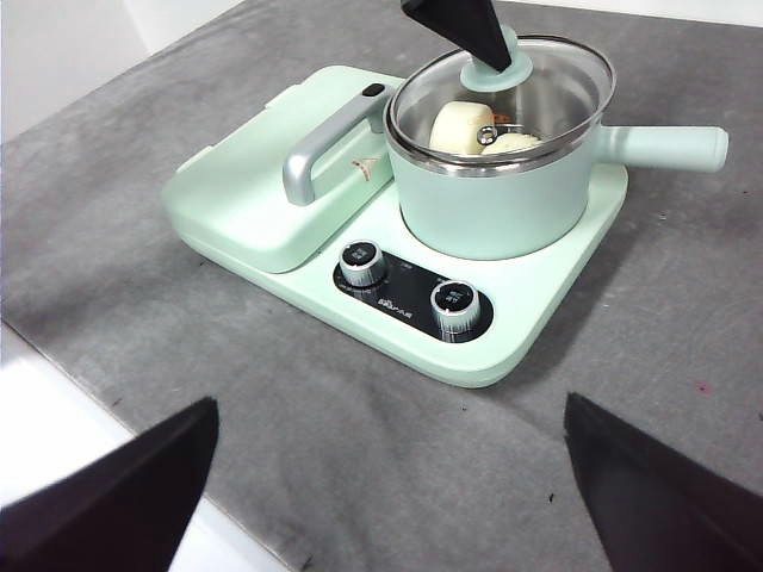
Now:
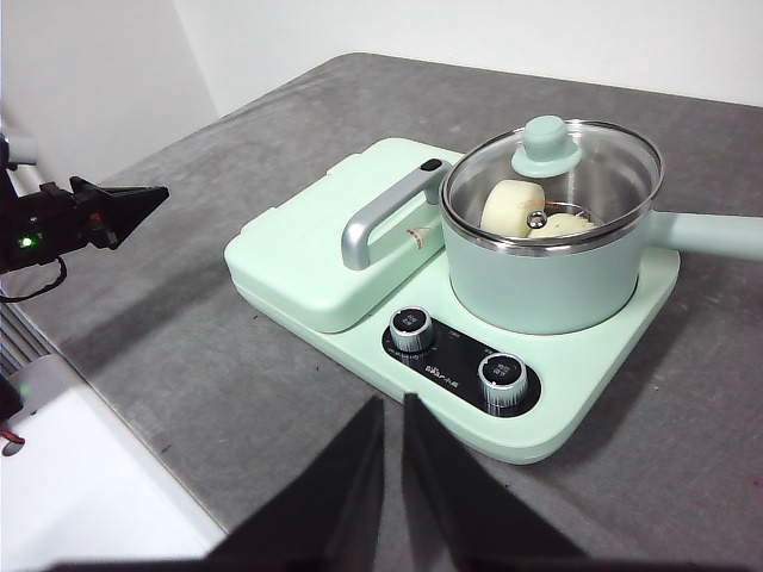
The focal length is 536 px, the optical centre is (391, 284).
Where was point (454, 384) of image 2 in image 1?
[408, 314]
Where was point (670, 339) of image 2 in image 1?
[619, 257]
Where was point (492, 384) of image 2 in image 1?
[445, 311]
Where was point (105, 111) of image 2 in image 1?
[25, 57]
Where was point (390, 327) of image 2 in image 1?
[340, 262]
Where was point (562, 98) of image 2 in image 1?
[509, 19]
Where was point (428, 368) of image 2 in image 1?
[381, 301]
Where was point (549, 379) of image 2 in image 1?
[500, 303]
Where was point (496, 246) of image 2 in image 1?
[446, 169]
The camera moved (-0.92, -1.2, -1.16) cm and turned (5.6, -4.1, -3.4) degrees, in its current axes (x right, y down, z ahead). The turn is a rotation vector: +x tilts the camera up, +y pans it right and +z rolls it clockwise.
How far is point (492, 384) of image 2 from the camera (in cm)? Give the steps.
Same point in image 1: (445, 311)
Lens distortion: small
Corrected for the turn = (445, 311) rotated by (-5.6, 4.1, 3.4) degrees = (482, 369)
Disparity in y = 369 - 384 = -15 px
Pixels from centre = 369 - 284 = 85 px
Depth = (focal length * move down - pixels from centre * move ahead) / disparity = (536 * (-1.2) - 85 * (-1.16)) / (-15) = (-643.2 - (-98.6)) / (-15) = -544.6 / (-15) = 36.3 cm
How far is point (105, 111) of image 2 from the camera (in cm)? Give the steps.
Same point in image 1: (25, 57)
Lens distortion: small
Corrected for the turn = (25, 57) rotated by (-5.6, 4.1, 3.4) degrees = (102, 106)
Disparity in y = 106 - 111 = -5 px, too small to triangulate
Estimated depth ~ 142.3 cm
